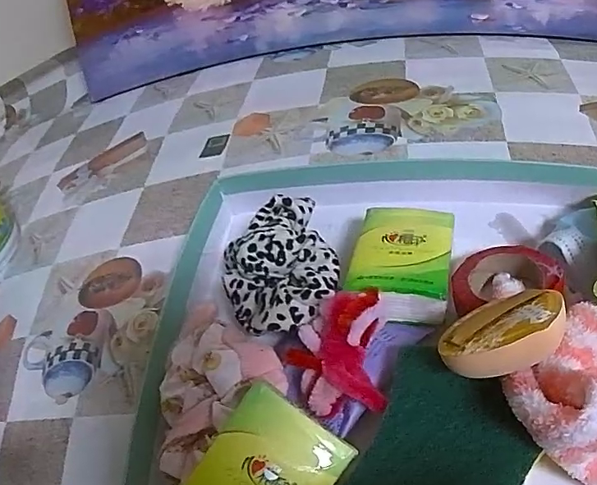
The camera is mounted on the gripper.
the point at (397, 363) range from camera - 7.7 inches.
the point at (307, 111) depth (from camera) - 15.3 inches.
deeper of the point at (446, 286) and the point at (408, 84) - The point at (408, 84).
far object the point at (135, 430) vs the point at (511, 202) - The point at (511, 202).
